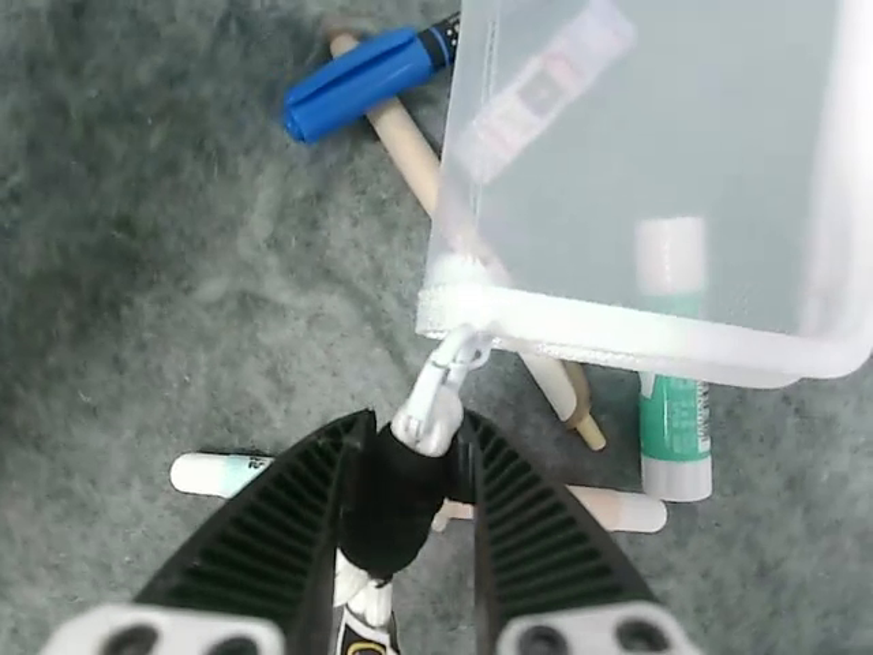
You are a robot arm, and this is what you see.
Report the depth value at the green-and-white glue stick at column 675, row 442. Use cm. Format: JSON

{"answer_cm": 17.8}

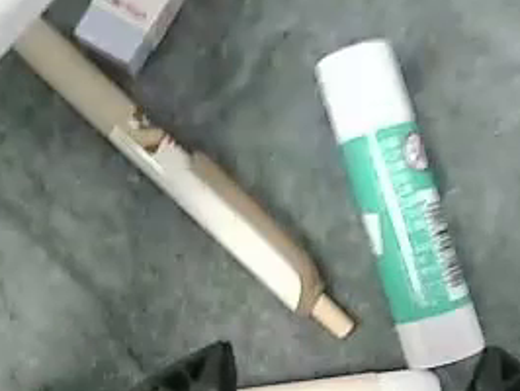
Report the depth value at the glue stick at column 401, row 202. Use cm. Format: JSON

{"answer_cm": 21.6}

